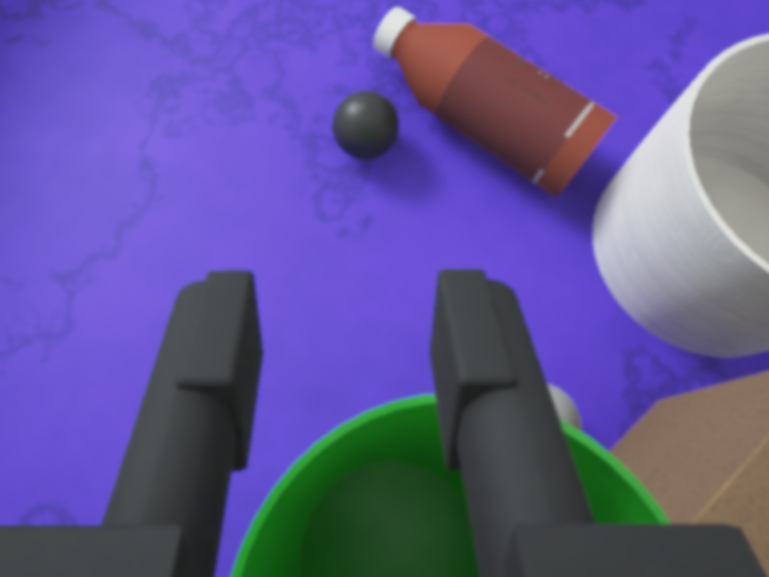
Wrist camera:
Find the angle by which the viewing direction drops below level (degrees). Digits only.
72

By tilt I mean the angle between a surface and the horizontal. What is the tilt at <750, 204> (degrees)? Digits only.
0

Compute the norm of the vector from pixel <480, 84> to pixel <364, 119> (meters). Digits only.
0.071

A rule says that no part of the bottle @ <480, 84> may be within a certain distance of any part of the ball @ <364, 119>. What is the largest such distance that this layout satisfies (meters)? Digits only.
0.015

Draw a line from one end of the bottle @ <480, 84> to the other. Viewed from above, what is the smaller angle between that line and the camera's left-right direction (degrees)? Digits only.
38

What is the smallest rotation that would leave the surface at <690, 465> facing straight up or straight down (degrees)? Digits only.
90

